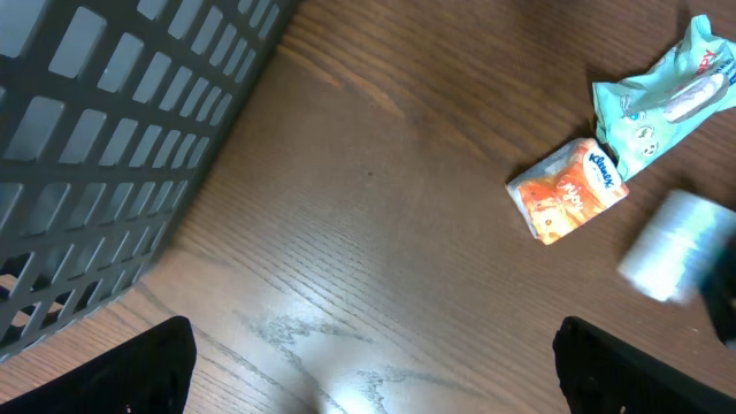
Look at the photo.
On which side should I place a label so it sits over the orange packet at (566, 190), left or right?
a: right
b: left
a

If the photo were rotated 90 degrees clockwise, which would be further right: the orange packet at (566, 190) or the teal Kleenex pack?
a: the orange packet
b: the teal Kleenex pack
b

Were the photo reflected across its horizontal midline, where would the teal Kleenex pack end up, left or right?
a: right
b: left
a

